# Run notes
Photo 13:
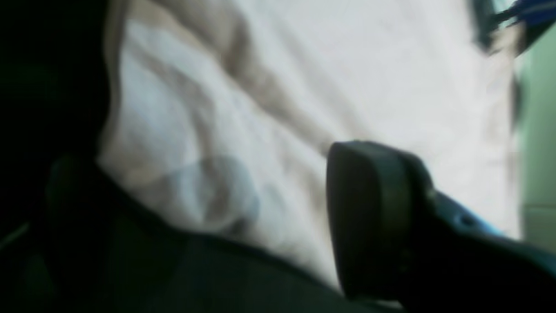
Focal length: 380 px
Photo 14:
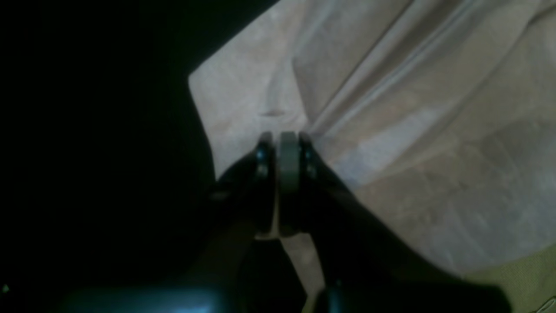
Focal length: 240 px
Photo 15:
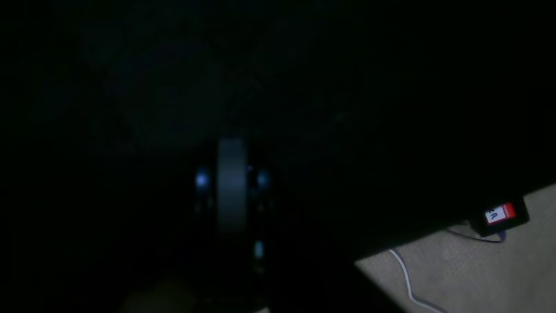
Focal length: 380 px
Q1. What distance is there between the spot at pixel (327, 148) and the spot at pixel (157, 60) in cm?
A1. Roughly 6.4 centimetres.

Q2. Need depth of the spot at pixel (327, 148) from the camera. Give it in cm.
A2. Roughly 13.1 centimetres.

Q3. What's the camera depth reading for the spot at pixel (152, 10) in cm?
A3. Roughly 11.8 centimetres.

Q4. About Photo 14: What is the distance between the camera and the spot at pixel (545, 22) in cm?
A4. Roughly 9.9 centimetres.

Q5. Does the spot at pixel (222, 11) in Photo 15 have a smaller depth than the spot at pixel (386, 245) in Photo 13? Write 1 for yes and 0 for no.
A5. 0

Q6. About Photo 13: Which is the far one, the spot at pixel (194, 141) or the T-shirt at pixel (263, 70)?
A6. The T-shirt at pixel (263, 70).

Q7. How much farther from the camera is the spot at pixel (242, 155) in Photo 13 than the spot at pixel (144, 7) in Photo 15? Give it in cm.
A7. 2.9 centimetres.

